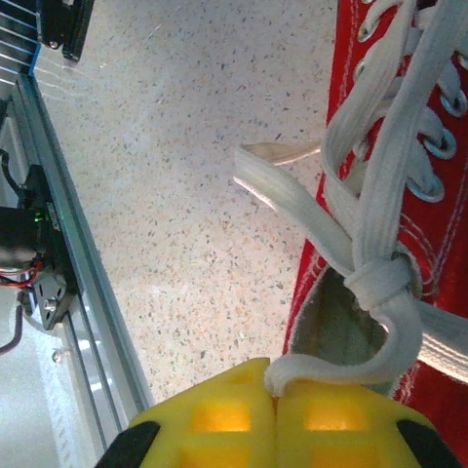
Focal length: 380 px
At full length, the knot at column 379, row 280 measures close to 1.3cm.
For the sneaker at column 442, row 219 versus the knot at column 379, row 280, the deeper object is the sneaker.
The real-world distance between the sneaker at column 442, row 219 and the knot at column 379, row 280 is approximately 3.9cm.
